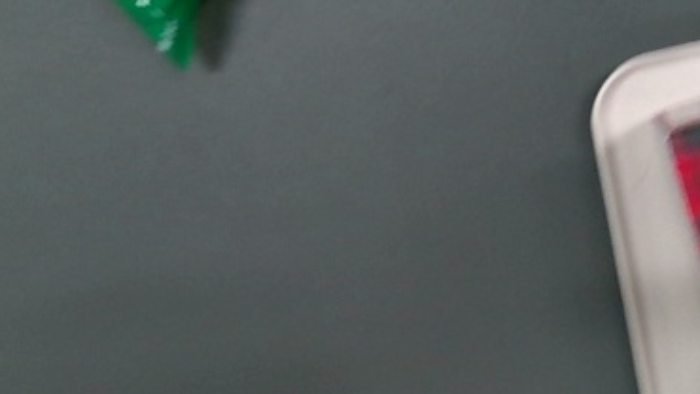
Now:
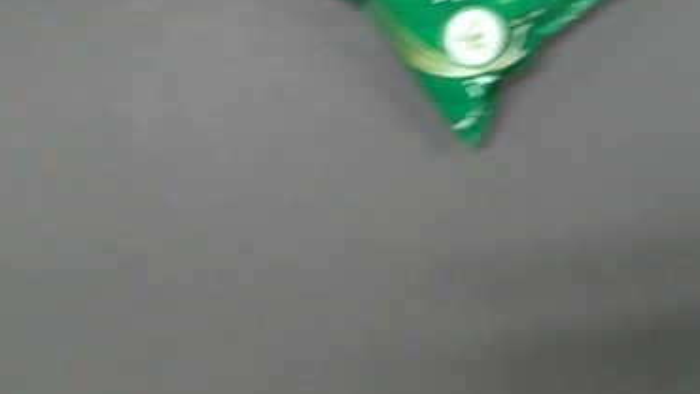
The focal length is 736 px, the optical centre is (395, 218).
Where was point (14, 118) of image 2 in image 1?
out of view
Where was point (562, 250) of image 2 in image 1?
[306, 180]
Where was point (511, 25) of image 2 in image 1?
out of view
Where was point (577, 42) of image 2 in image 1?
out of view
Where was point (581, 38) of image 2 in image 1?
out of view
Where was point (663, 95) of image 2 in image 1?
out of view
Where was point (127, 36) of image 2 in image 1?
out of view
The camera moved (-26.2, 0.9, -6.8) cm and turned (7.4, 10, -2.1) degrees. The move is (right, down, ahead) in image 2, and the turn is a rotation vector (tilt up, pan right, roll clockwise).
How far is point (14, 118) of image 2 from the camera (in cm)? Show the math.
Same point in image 1: out of view, so can't triangulate
Depth by eye: about 54.0 cm
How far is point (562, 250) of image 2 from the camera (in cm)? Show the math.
Same point in image 1: (306, 180)
Lens distortion: small
Corrected for the turn = (306, 180) rotated by (-7.4, -10, 2.1) degrees = (171, 270)
Disparity in x = 171 - 562 = -391 px
Pixels from centre = 171 - 395 = -224 px
Depth = (focal length * move right - pixels from centre * move ahead) / disparity = (736 * (-26.2) - (-224) * (-6.8)) / (-391) = (-19283.2 - 1523.2) / (-391) = -20806.4 / (-391) = 53.2 cm
